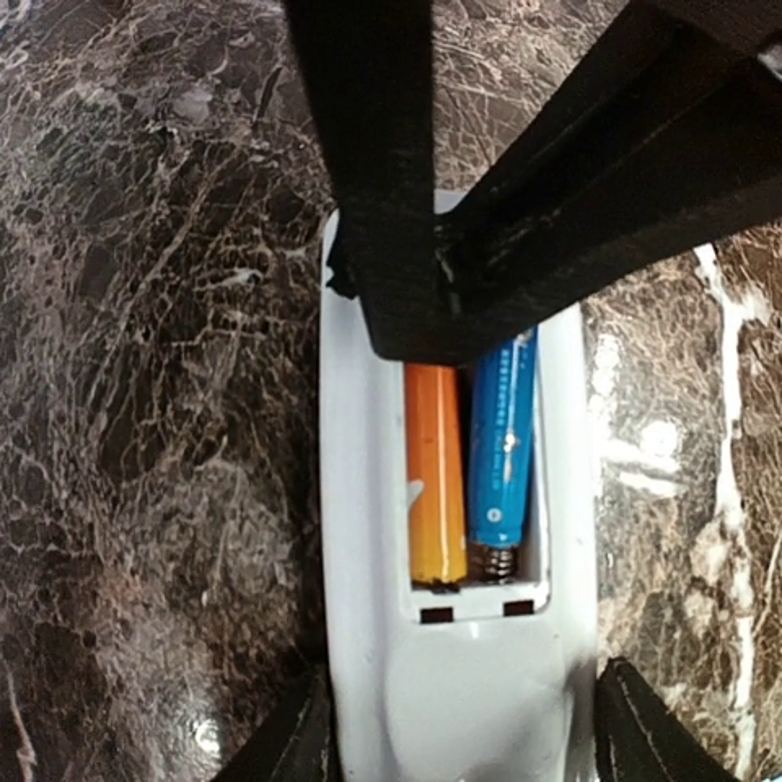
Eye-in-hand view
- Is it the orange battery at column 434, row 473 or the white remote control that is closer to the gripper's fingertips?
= white remote control
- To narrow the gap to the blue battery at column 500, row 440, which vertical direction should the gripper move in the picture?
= up
